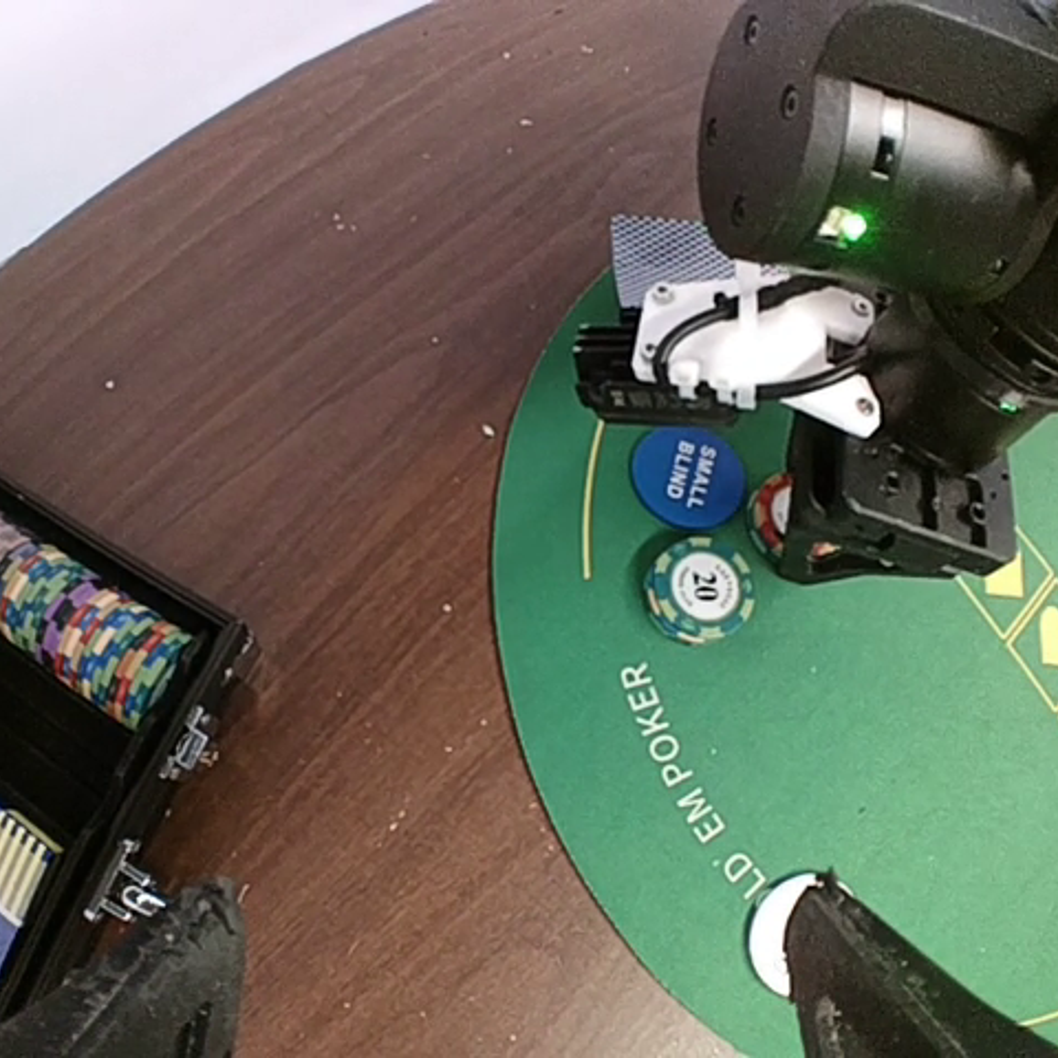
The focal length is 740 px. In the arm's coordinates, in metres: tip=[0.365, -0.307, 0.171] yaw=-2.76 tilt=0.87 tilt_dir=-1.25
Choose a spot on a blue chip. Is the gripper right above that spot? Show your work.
Blue chip: at (691, 474)
Going straight down, the gripper lands at: (489, 897)
Error right in the picture ≈ 0.082 m
Error up in the picture ≈ 0.163 m
Picture right, in the arm's axes = (cos(yaw), sin(yaw)) = (cos(-2.76), sin(-2.76)) = (-0.928, -0.372)
Picture up, in the arm's axes = (-sin(yaw), cos(yaw)) = (0.372, -0.928)
Move = error right · picture right + error up · picture up = 0.082 · (-0.928, -0.372) + 0.163 · (0.372, -0.928) = (-0.015, -0.182) m
Target = tip + move = (0.365, -0.307) + (-0.015, -0.182) = (0.350, -0.489) m
Distance to move = √((-0.015)² + (-0.182)²) = 0.183 m
Lined up (within 0.02 m)? 0.183 ≥ 0.02, so no
